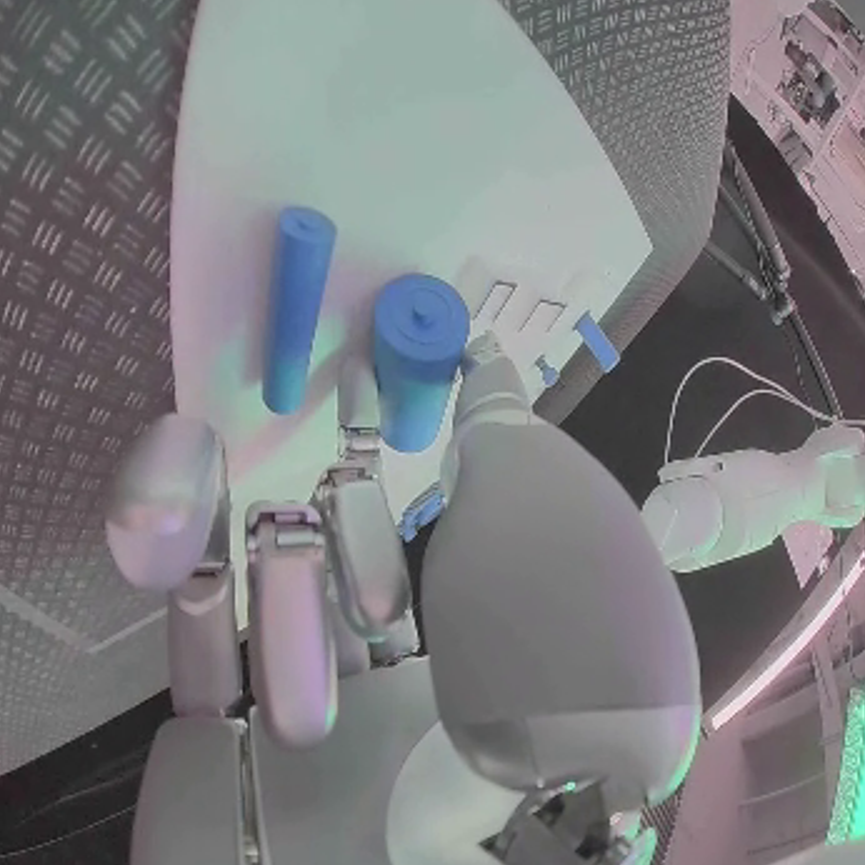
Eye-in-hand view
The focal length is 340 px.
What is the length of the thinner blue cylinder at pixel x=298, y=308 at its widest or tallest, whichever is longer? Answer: 4.8 centimeters.
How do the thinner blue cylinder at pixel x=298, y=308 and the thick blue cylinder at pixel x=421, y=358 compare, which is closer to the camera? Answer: The thinner blue cylinder.
